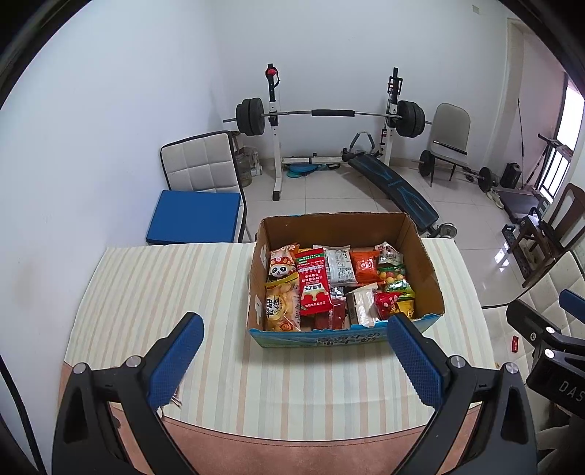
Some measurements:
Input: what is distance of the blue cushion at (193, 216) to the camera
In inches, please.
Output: 37.5
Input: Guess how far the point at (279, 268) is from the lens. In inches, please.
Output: 18.0
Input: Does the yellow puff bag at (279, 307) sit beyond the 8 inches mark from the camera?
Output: Yes
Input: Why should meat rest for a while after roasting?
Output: Resting lets the juices settle back into the meat, so less runs out when it is carved.
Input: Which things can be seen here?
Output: Cardboard box, packets, striped cloth, chairs, barbell, weight bench, black gripper parts
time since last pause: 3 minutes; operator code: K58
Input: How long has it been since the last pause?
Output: 3 minutes
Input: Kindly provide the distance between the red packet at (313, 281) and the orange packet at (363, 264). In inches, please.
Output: 4.5
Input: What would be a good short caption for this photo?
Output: Box of packets in a home gym
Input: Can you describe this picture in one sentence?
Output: An open cardboard box of colourful packets sits on a striped surface, with gripper parts at the edges and weightlifting equipment in the room behind.
